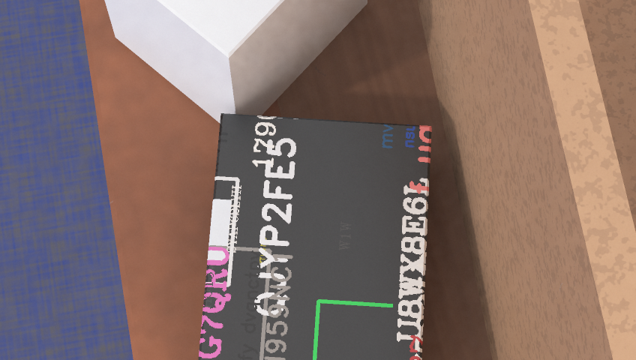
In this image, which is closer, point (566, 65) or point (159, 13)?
point (566, 65)

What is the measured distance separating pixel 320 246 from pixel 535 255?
0.333ft

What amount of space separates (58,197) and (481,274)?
813mm

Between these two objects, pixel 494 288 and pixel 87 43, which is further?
pixel 87 43

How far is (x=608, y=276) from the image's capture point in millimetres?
343

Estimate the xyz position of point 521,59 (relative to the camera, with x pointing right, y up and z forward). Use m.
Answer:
(0.051, 0.030, 0.384)

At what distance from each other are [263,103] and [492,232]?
0.103 metres

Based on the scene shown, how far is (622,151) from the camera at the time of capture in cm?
53.1

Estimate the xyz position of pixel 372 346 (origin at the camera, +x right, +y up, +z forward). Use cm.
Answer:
(1.7, -5.2, 47.9)

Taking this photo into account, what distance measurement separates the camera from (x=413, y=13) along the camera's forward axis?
1.807ft

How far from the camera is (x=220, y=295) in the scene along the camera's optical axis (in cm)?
48.4

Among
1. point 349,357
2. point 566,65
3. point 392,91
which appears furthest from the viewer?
point 392,91

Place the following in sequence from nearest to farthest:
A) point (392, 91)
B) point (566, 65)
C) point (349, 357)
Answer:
point (566, 65) < point (349, 357) < point (392, 91)

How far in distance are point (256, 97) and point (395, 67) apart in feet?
0.183

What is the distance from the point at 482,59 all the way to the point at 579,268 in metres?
0.101

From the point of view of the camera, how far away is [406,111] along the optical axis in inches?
21.19

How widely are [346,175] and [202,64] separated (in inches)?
2.30

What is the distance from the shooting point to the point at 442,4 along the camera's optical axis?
0.496 meters

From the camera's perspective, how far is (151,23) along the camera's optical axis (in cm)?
50.0

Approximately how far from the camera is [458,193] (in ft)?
1.726

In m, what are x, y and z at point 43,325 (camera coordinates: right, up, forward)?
(-0.220, -0.116, 1.235)

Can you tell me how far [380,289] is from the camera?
48.5 cm
